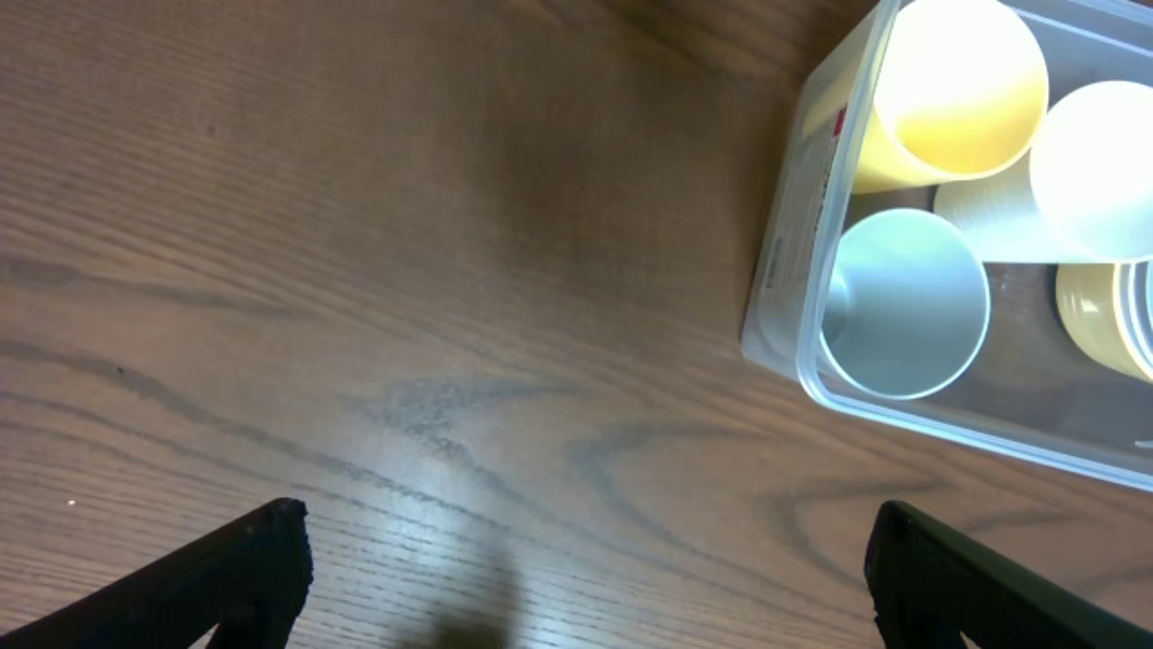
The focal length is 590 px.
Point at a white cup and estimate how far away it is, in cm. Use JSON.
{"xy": [910, 303], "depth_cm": 27.1}
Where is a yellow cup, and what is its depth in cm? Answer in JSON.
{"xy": [962, 83], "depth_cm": 25.5}
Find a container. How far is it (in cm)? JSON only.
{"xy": [1038, 406], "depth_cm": 33.5}
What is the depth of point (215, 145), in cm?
28.8
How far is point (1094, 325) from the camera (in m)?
0.300
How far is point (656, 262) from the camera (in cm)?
31.2
